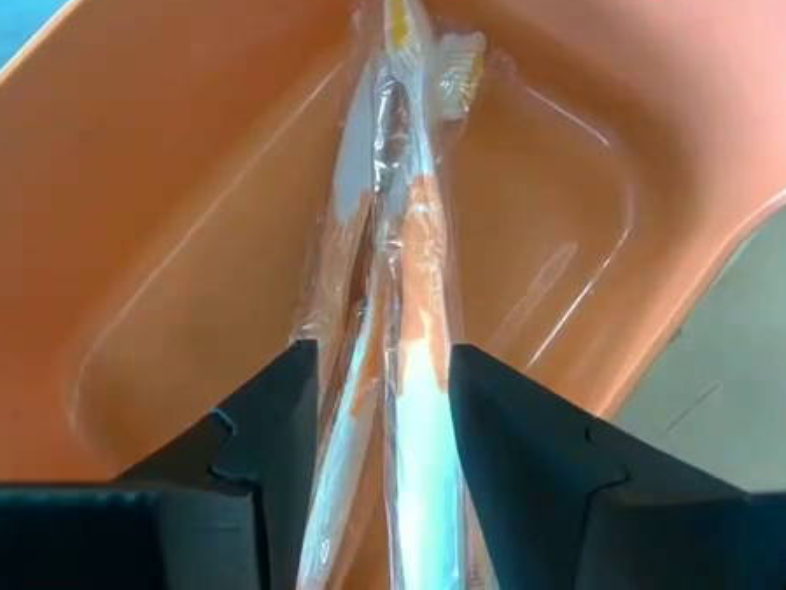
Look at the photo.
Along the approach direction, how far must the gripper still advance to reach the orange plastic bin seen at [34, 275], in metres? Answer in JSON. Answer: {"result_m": 0.039}
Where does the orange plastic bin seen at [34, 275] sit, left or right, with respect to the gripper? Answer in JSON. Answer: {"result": "left"}
